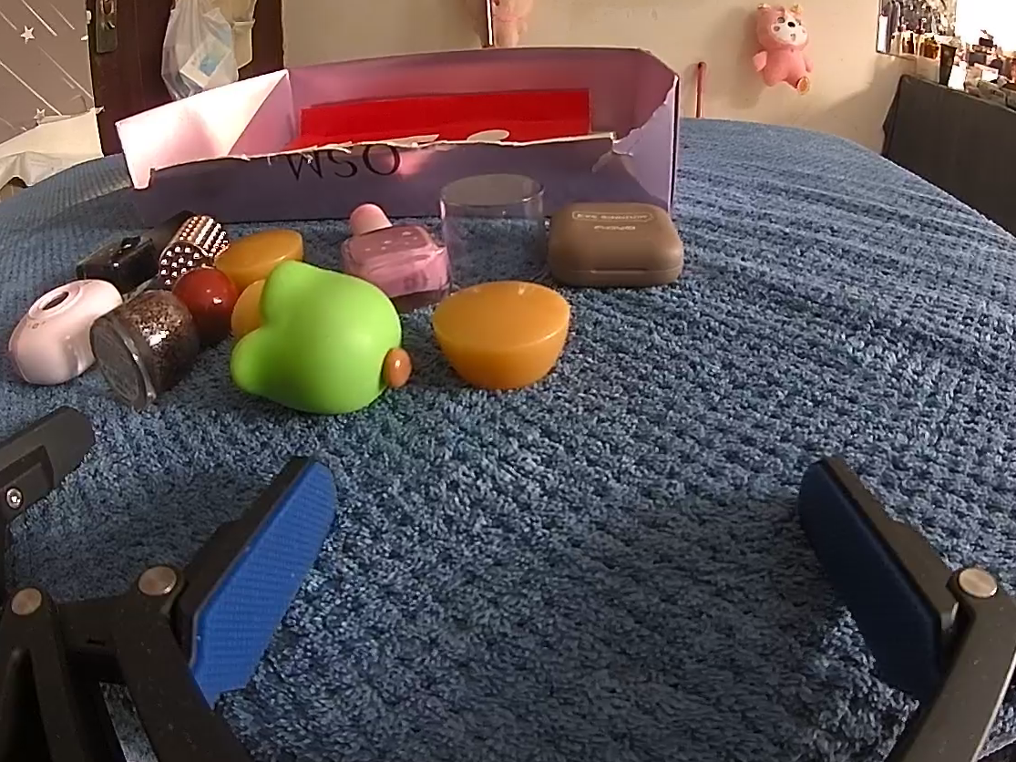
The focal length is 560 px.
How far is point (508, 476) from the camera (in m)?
0.118
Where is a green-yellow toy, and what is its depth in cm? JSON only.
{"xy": [325, 348], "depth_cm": 12.2}
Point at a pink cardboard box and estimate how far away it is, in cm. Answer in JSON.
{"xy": [189, 150], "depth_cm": 31.0}
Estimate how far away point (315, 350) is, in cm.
12.2
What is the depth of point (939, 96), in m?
1.167
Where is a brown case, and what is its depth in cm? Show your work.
Pixel: (603, 245)
Opposite edges: (548, 244), (682, 244)
Size in pixels = 682 − 548 = 134 px
Physical size ≈ 4.7 cm
Distance from the camera = focal length × physical size ÷ size in pixels = 560 × 4.7 ÷ 134 = 19.6 cm
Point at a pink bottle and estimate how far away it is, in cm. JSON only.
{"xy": [391, 258], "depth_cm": 18.1}
